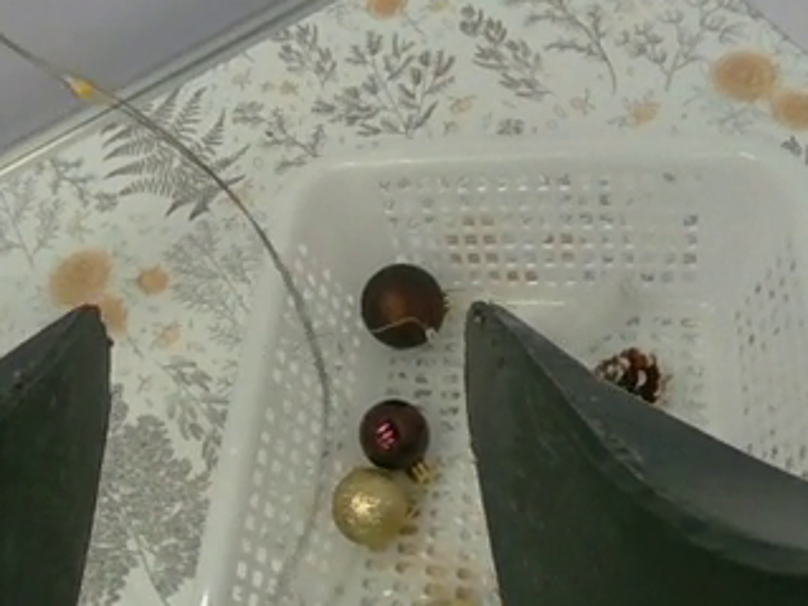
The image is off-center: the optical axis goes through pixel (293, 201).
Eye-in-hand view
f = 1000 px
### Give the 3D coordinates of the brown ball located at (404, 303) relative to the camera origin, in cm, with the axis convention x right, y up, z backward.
(6.0, -5.6, -54.3)

